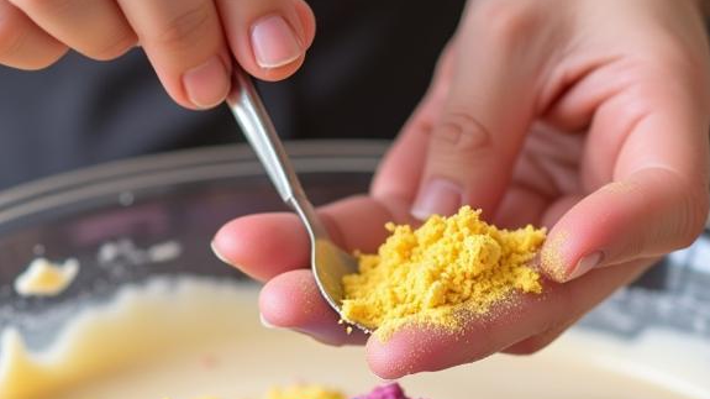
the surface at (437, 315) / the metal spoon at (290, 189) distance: 2.5 inches
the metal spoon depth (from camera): 24.0 inches
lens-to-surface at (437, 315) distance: 22.4 inches
